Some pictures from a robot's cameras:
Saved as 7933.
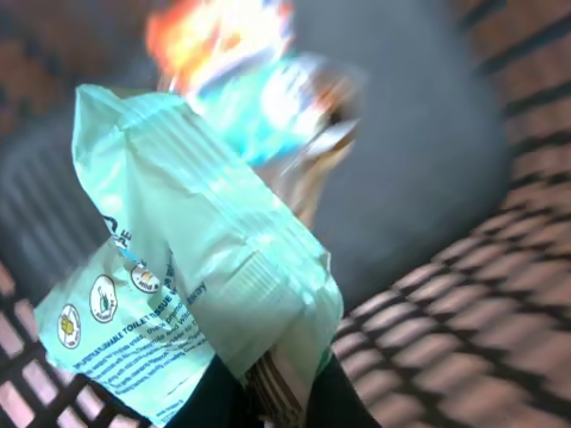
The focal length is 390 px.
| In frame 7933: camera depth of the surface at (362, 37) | 28.9 cm |
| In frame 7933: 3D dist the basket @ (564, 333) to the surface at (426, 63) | 21.1 cm |
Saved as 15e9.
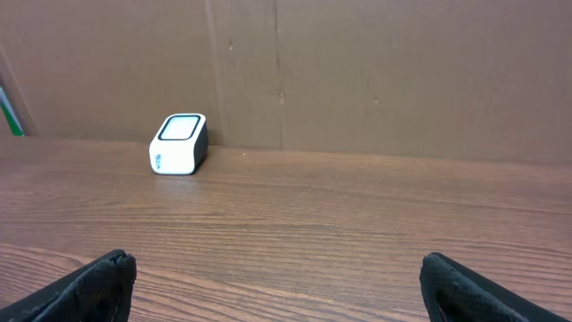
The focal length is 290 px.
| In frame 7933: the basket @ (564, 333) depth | 16.6 cm |
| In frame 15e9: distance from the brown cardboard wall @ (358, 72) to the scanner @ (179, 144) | 36.9 cm |
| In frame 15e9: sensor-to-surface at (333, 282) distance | 31.7 cm |
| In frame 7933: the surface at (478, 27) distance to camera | 26.8 cm |
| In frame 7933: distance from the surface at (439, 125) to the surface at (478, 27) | 7.0 cm |
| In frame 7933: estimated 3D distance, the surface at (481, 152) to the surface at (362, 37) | 12.7 cm |
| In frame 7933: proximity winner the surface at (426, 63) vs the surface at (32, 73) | The surface at (32, 73) |
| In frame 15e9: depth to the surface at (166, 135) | 57.3 cm |
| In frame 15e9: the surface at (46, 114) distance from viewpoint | 84.4 cm |
